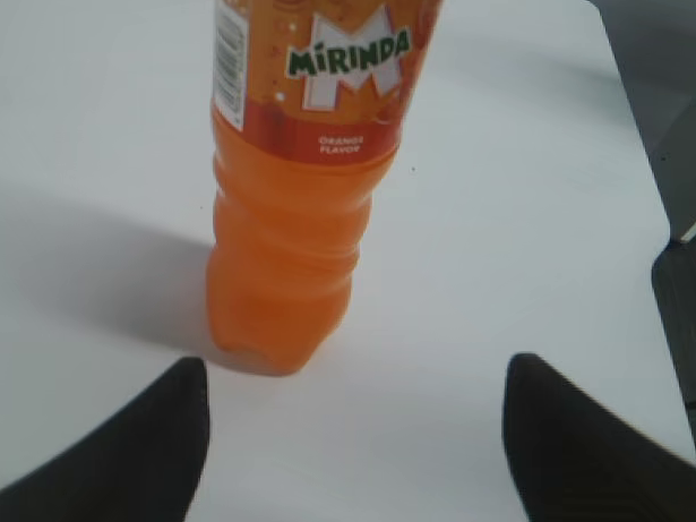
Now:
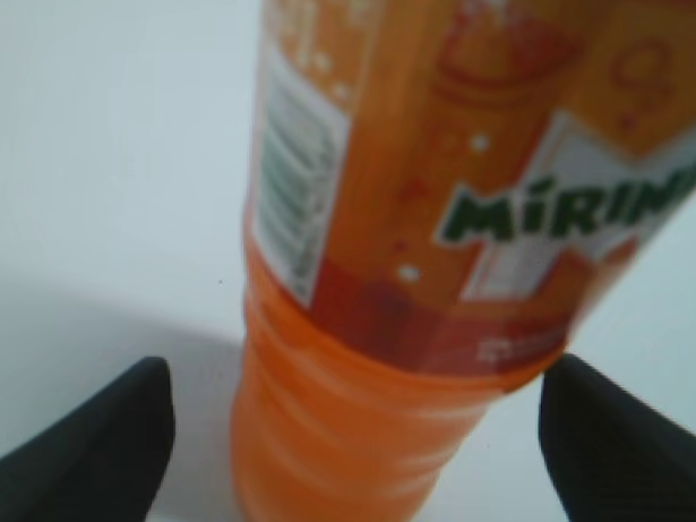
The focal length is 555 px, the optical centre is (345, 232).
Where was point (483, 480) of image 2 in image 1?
[384, 337]
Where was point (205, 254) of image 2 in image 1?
[190, 189]
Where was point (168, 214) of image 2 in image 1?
[163, 161]
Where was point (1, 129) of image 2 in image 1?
[36, 98]
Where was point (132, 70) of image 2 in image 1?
[137, 60]
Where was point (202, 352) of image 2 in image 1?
[186, 250]
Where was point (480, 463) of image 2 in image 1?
[383, 327]
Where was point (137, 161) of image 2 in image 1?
[140, 124]
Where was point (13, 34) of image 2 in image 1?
[42, 30]
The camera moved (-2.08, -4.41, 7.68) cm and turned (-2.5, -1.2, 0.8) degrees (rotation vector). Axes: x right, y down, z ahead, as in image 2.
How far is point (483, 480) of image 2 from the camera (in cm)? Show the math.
Same point in image 1: (384, 337)
Lens distortion: small
Corrected for the turn = (384, 337) rotated by (2.5, 1.2, -0.8) degrees = (397, 312)
Shift in y = 312 - 480 = -168 px
Pixels from centre = 312 - 232 = 80 px
Depth = (focal length * move down - pixels from centre * move ahead) / shift = (555 * (-4.41) - 80 * 7.68) / (-168) = (-2447.55 - 614.4) / (-168) = -3061.95 / (-168) = 18.2 cm
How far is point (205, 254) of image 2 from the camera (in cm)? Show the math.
Same point in image 1: (190, 189)
Lens distortion: small
Corrected for the turn = (190, 189) rotated by (2.5, 1.2, -0.8) degrees = (201, 167)
Shift in y = 167 - 254 = -87 px
Pixels from centre = 167 - 232 = -65 px
Depth = (focal length * move down - pixels from centre * move ahead) / shift = (555 * (-4.41) - (-65) * 7.68) / (-87) = (-2447.55 - (-499.2)) / (-87) = -1948.35 / (-87) = 22.4 cm
